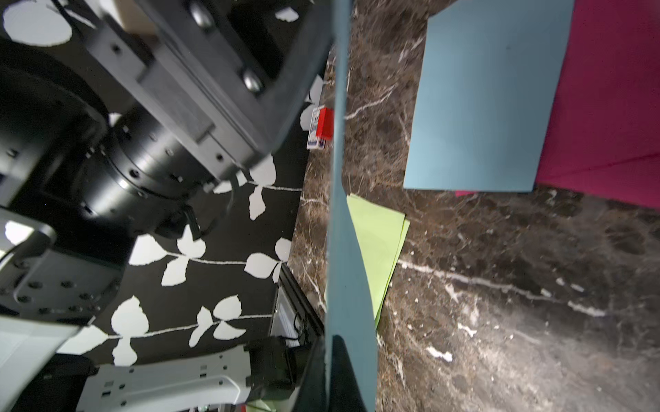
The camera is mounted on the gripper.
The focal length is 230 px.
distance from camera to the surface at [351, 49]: 0.473 metres
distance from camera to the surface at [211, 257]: 0.618 metres
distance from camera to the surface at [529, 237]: 0.195 metres
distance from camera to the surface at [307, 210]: 0.589 metres
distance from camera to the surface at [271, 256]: 0.694 metres
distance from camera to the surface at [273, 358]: 0.383 metres
